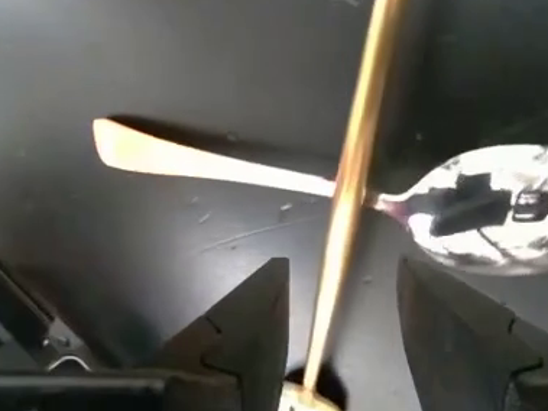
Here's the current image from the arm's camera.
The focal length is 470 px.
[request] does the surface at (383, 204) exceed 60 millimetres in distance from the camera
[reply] yes
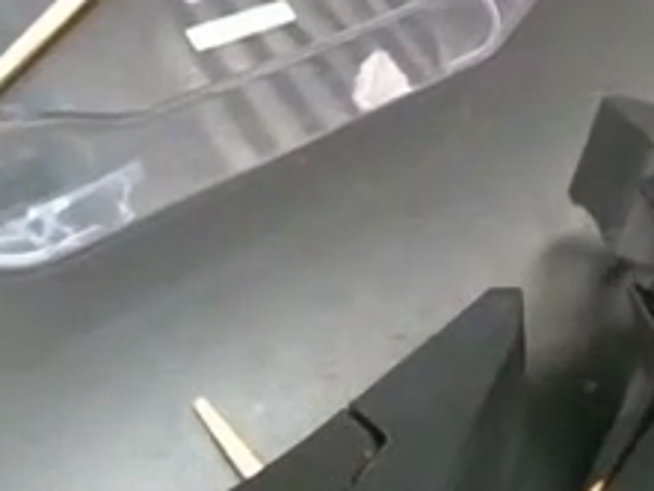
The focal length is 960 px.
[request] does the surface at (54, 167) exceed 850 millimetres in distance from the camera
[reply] no
